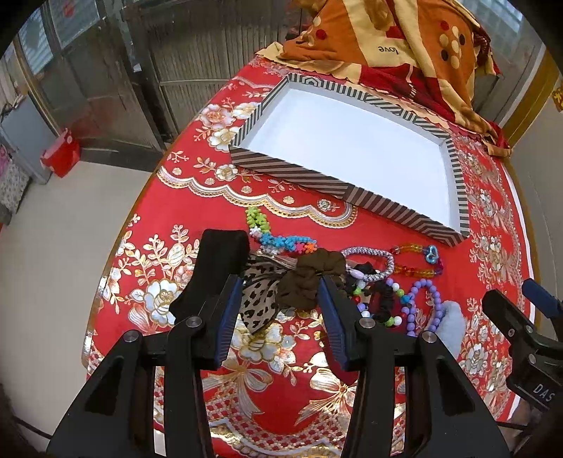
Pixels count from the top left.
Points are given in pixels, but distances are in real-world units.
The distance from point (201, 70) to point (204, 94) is 138 mm.
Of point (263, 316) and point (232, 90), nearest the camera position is point (263, 316).
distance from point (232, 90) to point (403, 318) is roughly 434 mm
